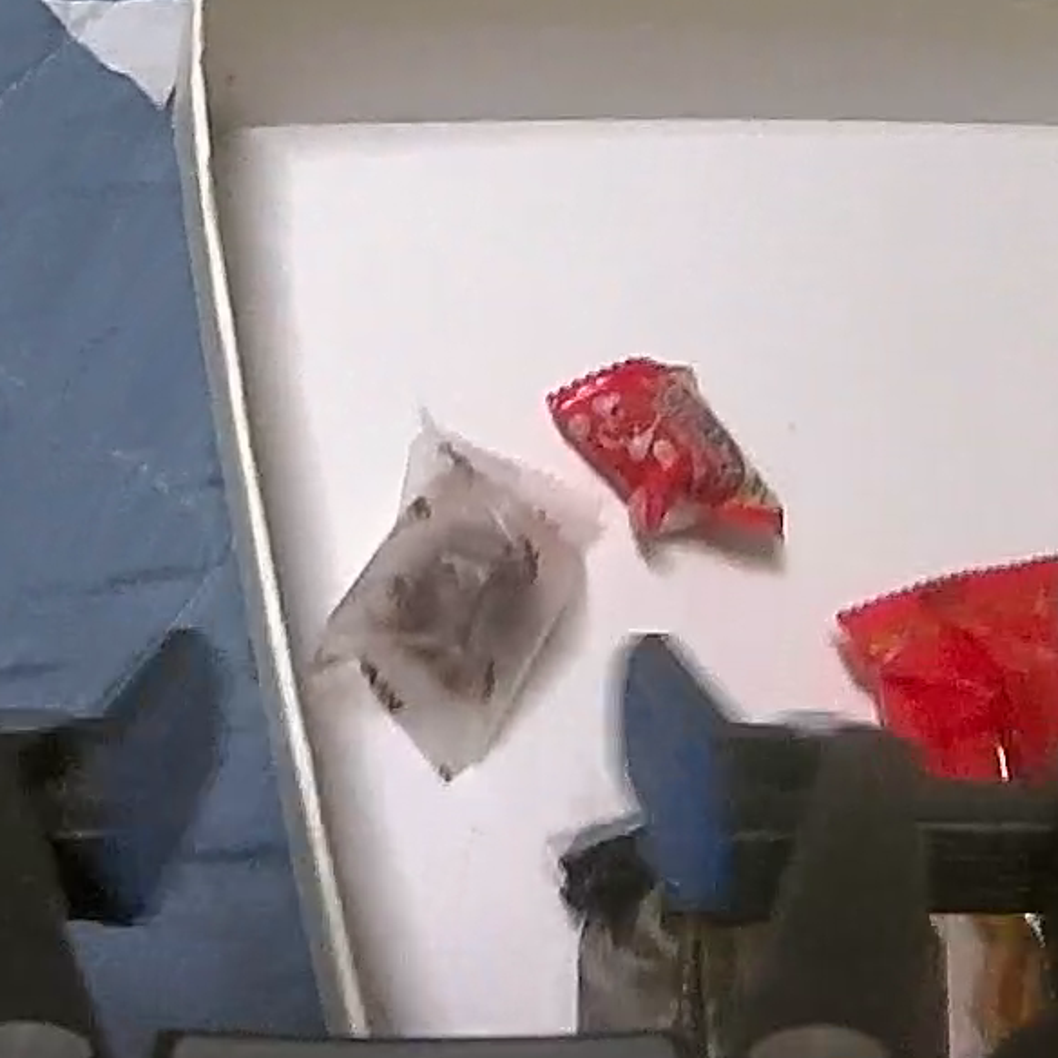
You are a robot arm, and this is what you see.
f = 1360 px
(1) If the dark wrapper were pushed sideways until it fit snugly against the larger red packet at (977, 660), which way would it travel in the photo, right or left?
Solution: right
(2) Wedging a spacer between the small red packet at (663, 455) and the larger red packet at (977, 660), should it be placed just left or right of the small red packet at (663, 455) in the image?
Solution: right
